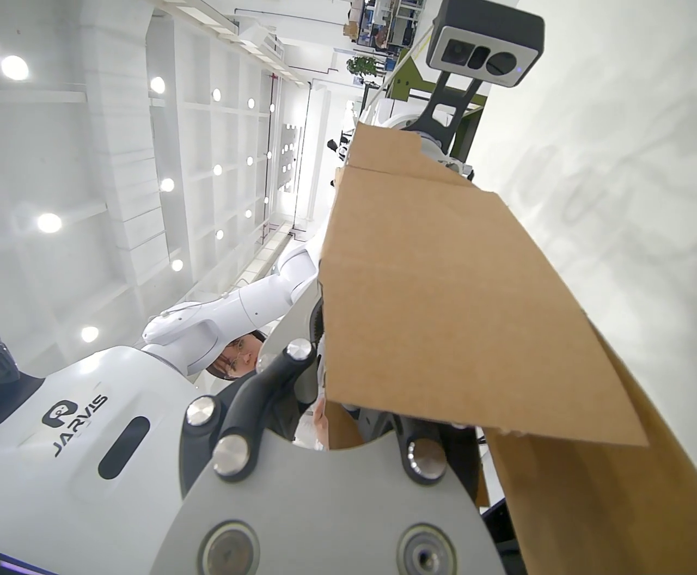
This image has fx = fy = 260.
As far as I can tell, the spot at (300, 177) is 6.17 m from the camera.
The spot at (313, 193) and the spot at (77, 164) differ in depth, and the closer of them is the spot at (77, 164).
From the spot at (313, 193) to the spot at (533, 194) it is 6.17 m.
As far as I can tell, the spot at (174, 248) is 4.31 m from the camera.
